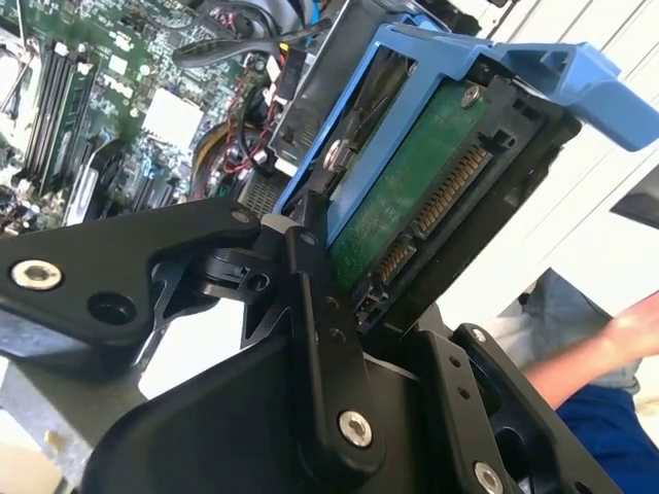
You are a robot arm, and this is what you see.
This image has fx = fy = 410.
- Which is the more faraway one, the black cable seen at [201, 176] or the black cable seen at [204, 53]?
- The black cable seen at [201, 176]
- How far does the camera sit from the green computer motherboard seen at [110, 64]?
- Approx. 14.1 in
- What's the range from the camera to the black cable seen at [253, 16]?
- Approx. 13.3 in
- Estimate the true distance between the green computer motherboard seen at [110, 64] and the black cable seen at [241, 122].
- Approx. 5.8 in
